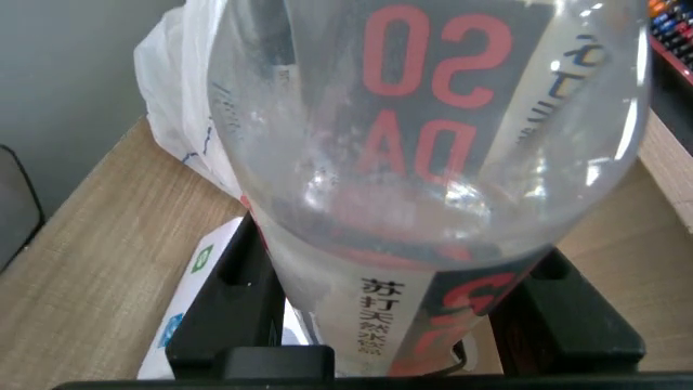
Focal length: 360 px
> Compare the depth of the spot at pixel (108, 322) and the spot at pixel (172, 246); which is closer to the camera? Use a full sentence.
Out of the spot at pixel (108, 322) and the spot at pixel (172, 246), closest to the camera is the spot at pixel (108, 322).
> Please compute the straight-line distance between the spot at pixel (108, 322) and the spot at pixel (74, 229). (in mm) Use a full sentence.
As the crow flies, the spot at pixel (108, 322) to the spot at pixel (74, 229) is 59 millimeters.
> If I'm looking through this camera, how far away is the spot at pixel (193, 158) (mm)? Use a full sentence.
In camera coordinates, the spot at pixel (193, 158) has a depth of 264 millimeters.
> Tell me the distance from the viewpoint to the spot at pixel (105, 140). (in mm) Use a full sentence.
The z-distance from the camera to the spot at pixel (105, 140) is 963 millimeters.
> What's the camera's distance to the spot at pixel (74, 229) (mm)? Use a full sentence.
The camera sees the spot at pixel (74, 229) at a depth of 209 millimeters.
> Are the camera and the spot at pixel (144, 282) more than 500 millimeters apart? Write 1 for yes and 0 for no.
0
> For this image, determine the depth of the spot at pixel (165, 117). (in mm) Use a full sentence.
The depth of the spot at pixel (165, 117) is 262 millimeters.
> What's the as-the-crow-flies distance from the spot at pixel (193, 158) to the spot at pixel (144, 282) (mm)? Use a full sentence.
The 3D distance between the spot at pixel (193, 158) and the spot at pixel (144, 282) comes to 93 millimeters.
